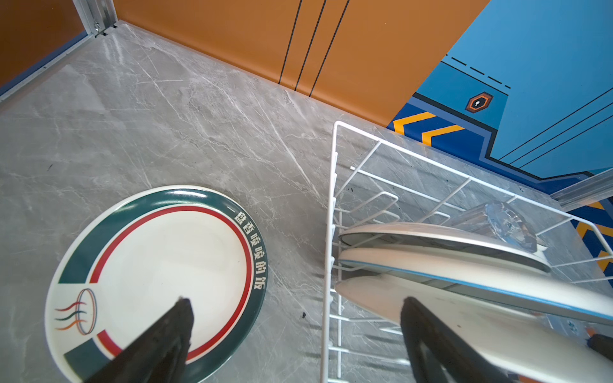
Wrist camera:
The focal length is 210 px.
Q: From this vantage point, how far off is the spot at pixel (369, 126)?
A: Around 47.4 centimeters.
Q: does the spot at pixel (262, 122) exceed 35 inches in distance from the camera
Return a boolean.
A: false
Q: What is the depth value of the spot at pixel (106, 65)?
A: 32.5 centimeters.
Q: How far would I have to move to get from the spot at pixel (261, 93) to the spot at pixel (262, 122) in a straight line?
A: It's about 7.3 centimeters.
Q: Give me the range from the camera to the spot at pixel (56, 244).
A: About 20.2 centimeters.
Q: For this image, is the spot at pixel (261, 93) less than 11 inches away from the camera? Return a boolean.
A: false
